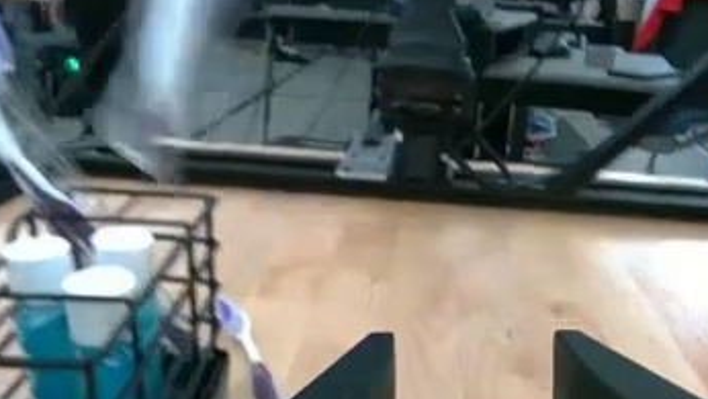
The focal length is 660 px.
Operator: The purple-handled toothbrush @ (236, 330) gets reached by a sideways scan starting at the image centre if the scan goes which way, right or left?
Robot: Left
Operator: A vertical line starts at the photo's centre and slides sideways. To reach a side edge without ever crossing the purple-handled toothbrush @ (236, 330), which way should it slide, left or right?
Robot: Right
